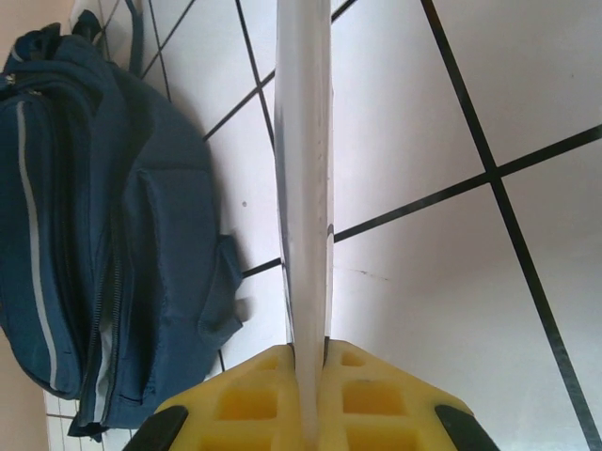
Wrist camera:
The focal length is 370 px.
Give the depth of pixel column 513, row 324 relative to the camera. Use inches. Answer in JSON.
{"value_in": 5.0}
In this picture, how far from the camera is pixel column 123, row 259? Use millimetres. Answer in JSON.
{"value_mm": 209}
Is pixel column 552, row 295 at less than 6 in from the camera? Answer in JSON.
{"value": true}
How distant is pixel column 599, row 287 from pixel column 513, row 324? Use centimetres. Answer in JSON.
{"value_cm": 2.8}
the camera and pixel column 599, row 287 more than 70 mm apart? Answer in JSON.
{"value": true}
